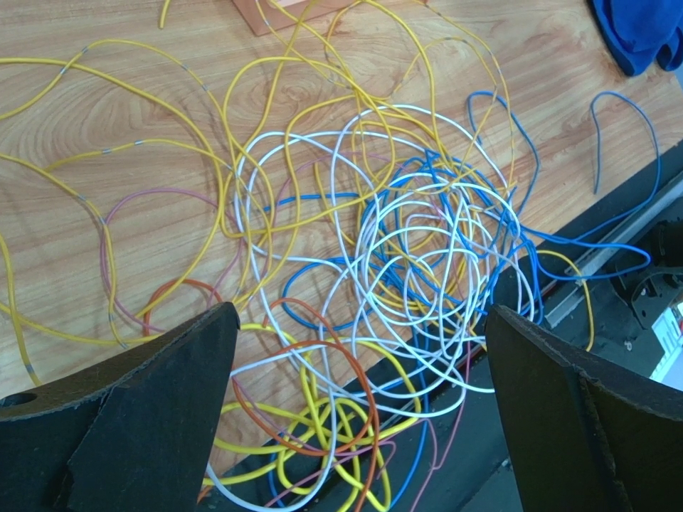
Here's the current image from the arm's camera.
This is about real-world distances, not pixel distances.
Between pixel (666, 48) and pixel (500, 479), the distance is 55.5 cm.
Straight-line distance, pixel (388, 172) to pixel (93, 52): 17.1 cm.
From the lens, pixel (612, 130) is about 46.5 cm away.
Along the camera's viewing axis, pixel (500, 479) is 28.4 cm out.
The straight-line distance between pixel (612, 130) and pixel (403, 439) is 39.8 cm.
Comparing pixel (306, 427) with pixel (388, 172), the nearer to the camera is pixel (306, 427).
